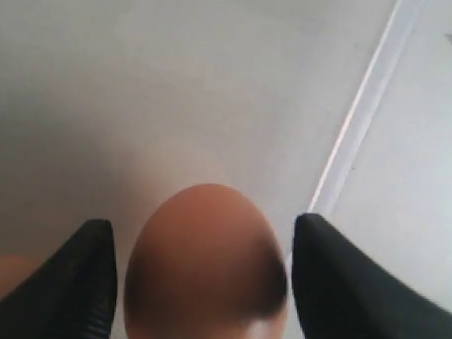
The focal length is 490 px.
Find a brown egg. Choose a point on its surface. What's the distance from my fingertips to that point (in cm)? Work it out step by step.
Where the fingertips would meet: pixel (202, 254), depth ≈ 12.0 cm
Brown egg: pixel (205, 284), depth ≈ 10.7 cm
Ahead = object depth - fingertip depth = 10.7 - 12.0 = -1.3 cm
Right of the fingertips ≈ 0.0 cm
Down from the fingertips ≈ 0.3 cm
Straight-line distance = √(ahead² + right² + down²) = √((-1.3)² + 0.0² + 0.3²) = 1.3 cm
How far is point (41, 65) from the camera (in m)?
0.135
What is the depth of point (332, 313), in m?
0.092
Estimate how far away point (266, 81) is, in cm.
15.4
